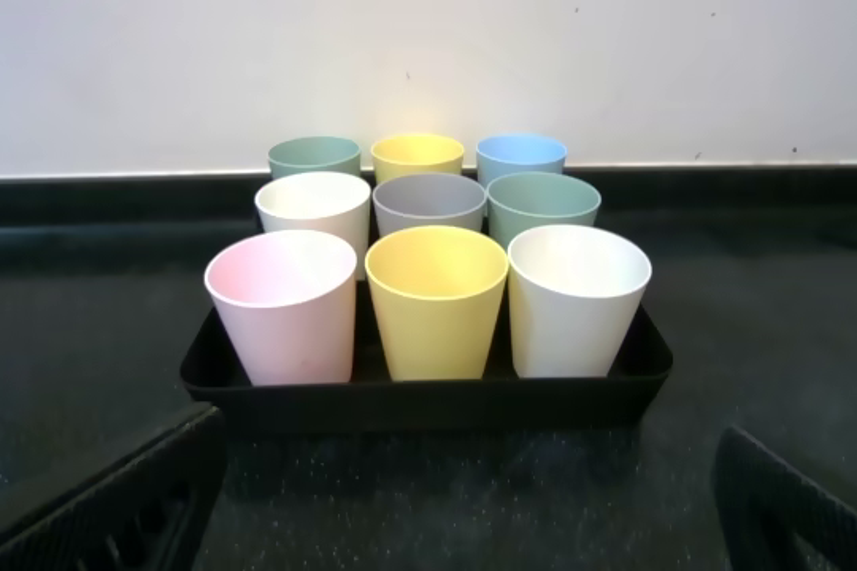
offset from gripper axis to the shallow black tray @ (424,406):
0.8 inches left, 4.4 inches down.
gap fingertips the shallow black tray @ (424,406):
7.4 inches.
